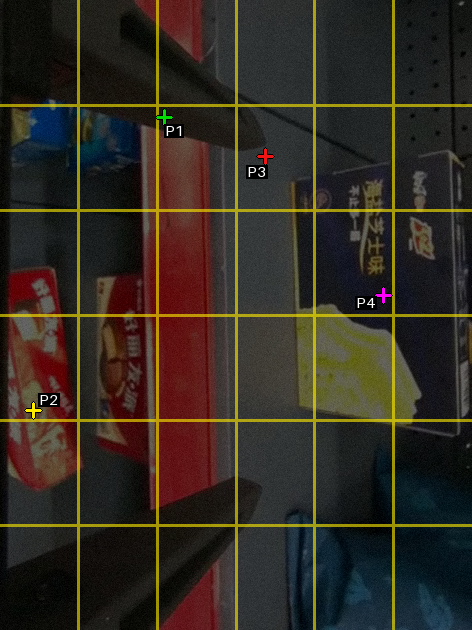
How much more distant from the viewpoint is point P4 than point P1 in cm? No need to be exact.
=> Subtracting the depth of point P1 from that of point P4 gives 20 centimetres.
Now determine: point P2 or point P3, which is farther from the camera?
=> Of point P2 and point P3, the one farther from the camera is point P2.
